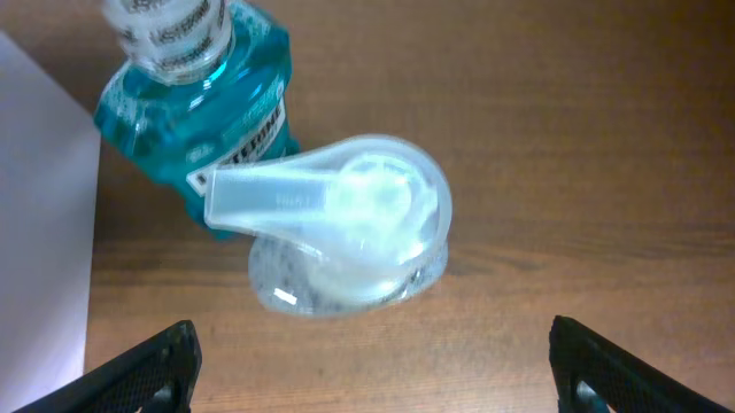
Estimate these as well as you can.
Guess how far the surface at 245,285 is from the lens. [centimeters] Digits only.
23.5
As seen in the photo, which lies farther from the camera: the surface at 705,65 or the surface at 447,140?
surface at 705,65
Tell me how much more distant the surface at 668,108 is than the surface at 693,361. [centimeters] Digits only.
6.8
Estimate the camera's range to the surface at 273,357. [centimeters] Digits only.
22.4
Depth estimate for the surface at 66,181, please. [centimeters] Digits only.
20.8
What is the Euclidean distance between the surface at 245,285 and the surface at 668,108 (centimeters)? Digits only.
38.1
